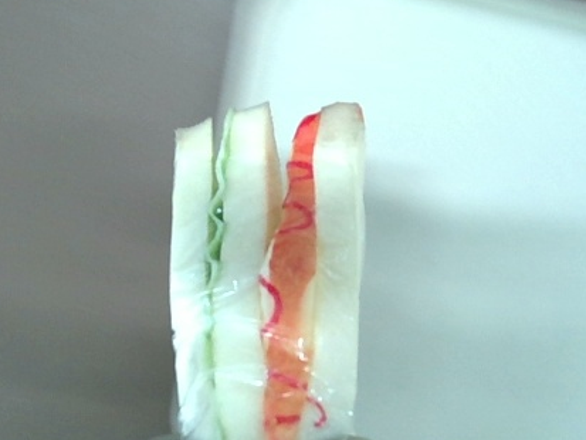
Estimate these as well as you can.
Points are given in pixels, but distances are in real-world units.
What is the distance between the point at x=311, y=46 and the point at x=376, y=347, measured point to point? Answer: 15.2 centimetres
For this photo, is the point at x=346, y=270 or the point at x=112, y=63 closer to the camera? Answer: The point at x=346, y=270
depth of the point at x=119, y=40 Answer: 25.9 centimetres
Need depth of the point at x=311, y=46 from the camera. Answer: 25.3 centimetres
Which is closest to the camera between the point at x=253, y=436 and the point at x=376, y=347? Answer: The point at x=253, y=436
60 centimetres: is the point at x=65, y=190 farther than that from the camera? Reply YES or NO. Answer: NO
